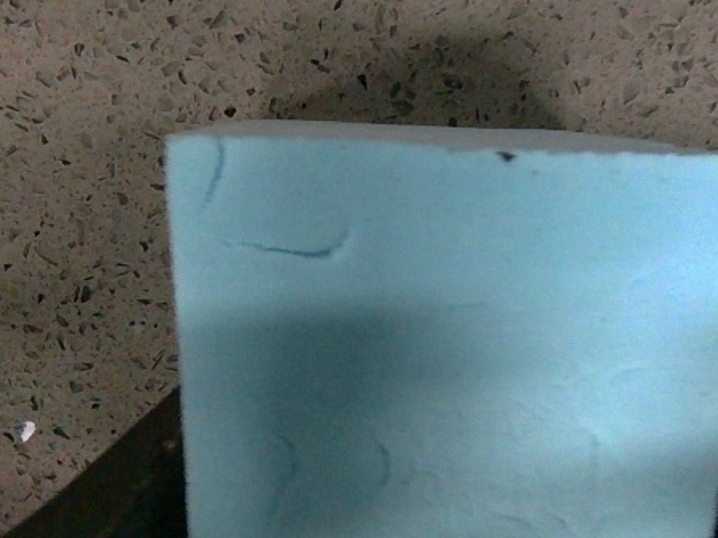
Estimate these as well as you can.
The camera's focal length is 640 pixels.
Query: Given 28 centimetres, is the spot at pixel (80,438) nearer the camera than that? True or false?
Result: True
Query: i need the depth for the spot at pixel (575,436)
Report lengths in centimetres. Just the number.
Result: 6.3
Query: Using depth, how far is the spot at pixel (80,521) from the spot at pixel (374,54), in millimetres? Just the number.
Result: 86
